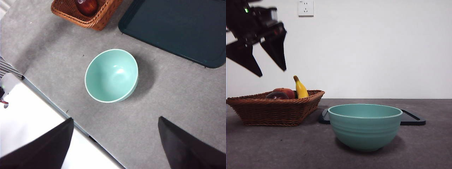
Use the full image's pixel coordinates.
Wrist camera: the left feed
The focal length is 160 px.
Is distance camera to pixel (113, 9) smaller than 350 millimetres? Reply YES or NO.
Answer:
NO.
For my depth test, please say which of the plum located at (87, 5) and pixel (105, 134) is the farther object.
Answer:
the plum located at (87, 5)
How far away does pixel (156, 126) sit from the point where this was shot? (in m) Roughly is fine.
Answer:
The depth is 0.32 metres.
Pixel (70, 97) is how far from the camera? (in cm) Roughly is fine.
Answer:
It's about 42 centimetres away.
